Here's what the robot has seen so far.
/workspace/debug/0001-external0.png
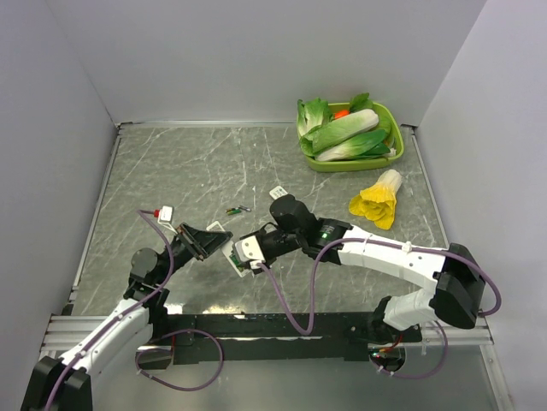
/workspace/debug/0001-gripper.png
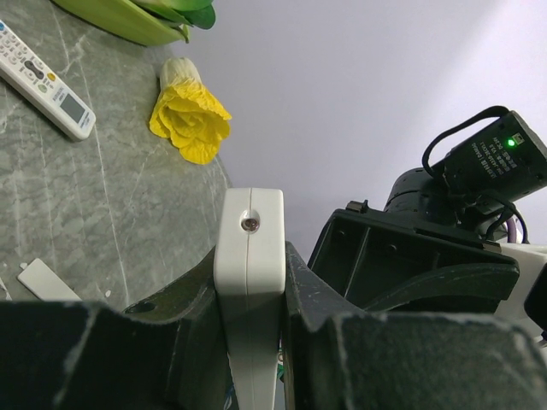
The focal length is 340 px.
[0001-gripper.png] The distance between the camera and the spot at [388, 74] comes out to 76.0 cm.
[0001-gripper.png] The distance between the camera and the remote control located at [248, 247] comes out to 9.0 cm.
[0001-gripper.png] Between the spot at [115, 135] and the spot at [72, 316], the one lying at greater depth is the spot at [115, 135].
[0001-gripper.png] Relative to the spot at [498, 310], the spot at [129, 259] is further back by 18.1 cm.
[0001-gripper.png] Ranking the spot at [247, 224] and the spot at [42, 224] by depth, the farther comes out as the spot at [42, 224].
